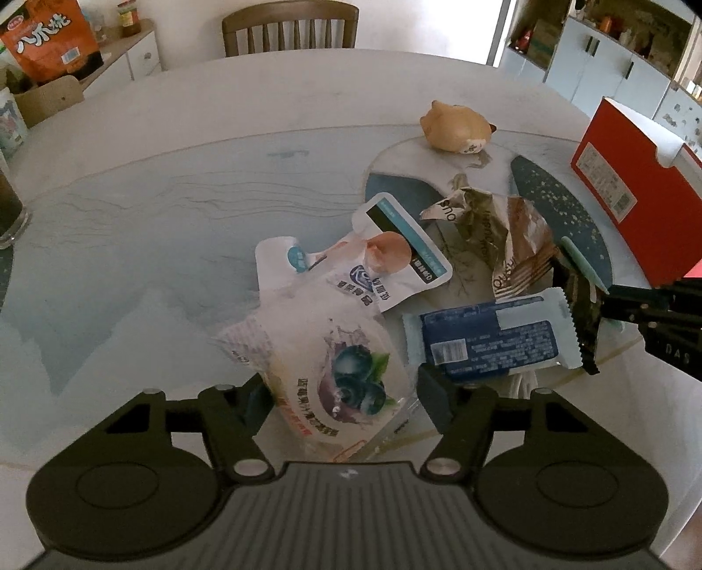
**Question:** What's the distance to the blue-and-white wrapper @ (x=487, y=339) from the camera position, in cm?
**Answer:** about 16.3cm

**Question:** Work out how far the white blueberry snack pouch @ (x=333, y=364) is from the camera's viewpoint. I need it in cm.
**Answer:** about 11.7cm

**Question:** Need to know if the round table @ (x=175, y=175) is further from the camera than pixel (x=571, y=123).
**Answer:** no

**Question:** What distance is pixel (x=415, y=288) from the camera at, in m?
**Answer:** about 0.196m

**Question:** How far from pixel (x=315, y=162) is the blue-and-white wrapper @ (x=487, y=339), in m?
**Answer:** about 0.204m

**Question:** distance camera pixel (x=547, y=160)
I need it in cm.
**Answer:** about 32.2cm

